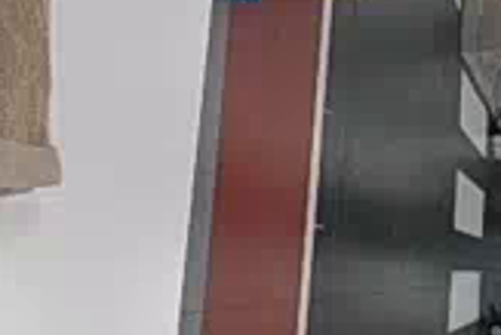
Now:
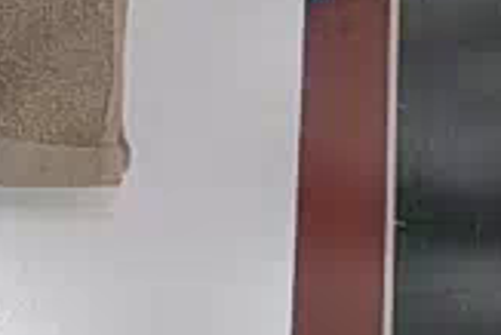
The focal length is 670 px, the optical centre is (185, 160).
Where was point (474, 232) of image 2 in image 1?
[391, 237]
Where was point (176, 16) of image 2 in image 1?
[74, 12]
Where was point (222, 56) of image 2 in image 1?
[122, 56]
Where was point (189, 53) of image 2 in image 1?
[85, 51]
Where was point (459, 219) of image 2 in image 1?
[377, 224]
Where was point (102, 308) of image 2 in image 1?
out of view
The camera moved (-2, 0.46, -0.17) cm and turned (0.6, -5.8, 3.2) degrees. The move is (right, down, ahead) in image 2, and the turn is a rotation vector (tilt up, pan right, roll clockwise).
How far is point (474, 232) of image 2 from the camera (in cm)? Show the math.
Same point in image 1: (391, 237)
Lens distortion: small
With the camera's turn undone = (391, 237) rotated by (-0.6, 5.8, -3.2) degrees = (473, 233)
Parallax in x = 473 - 474 = -1 px, too small to triangulate
Estimated depth ≈ 400.1 cm
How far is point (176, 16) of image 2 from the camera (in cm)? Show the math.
Same point in image 1: (74, 12)
Lens distortion: small
With the camera's turn undone = (74, 12) rotated by (-0.6, 5.8, -3.2) degrees = (135, 26)
Parallax in x = 135 - 176 = -41 px
Pixels from centre = 135 - 185 = -50 px
Depth = (focal length × move right - pixels from centre × move ahead) / parallax = (670 × (-2) - (-50) × (-0.17)) / (-41) = (-1340 - 8.5) / (-41) = -1348.5 / (-41) = 32.9 cm
